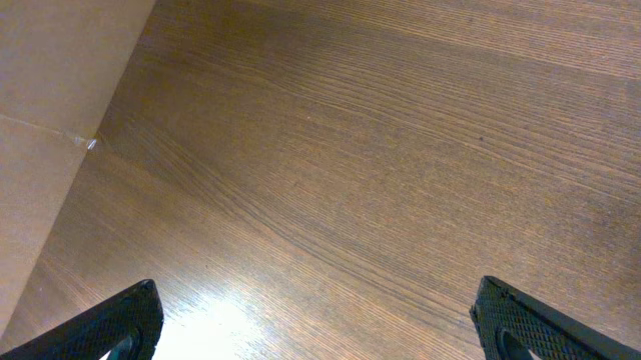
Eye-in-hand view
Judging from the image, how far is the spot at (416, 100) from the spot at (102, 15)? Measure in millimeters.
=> Around 477 millimeters.
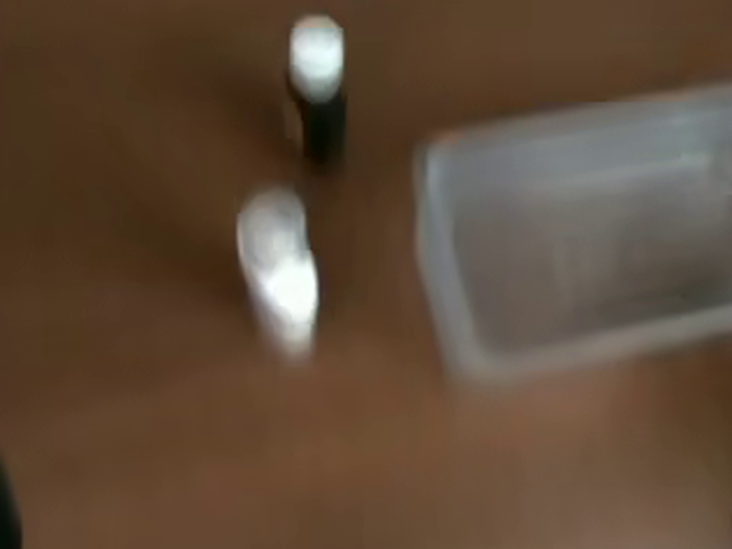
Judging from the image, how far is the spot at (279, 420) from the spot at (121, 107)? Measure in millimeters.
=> Around 236 millimeters.
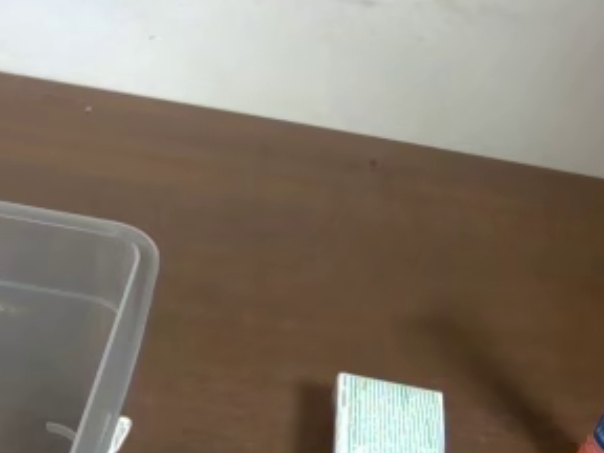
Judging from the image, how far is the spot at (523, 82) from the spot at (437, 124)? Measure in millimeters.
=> Around 82 millimeters.
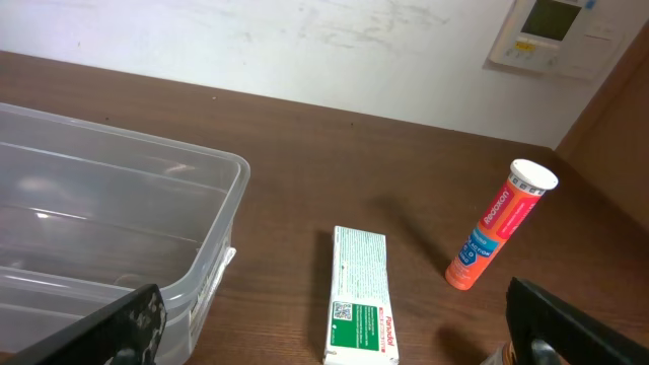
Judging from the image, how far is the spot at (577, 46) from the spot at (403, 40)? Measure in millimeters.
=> Around 312 millimeters.
